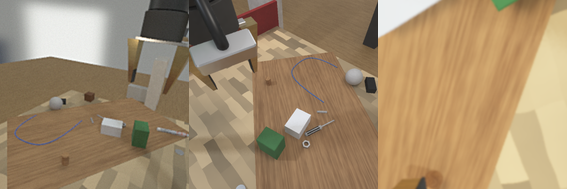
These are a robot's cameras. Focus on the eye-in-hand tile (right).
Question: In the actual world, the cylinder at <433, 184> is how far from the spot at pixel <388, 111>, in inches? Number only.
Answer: 3.5

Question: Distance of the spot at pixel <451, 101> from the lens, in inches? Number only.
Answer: 14.4

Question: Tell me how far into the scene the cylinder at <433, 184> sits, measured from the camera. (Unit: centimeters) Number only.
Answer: 38.1

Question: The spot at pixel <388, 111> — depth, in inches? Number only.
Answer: 15.1

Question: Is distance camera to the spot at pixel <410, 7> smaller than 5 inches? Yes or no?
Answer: no

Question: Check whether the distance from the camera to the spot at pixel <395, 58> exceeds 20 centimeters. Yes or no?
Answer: yes

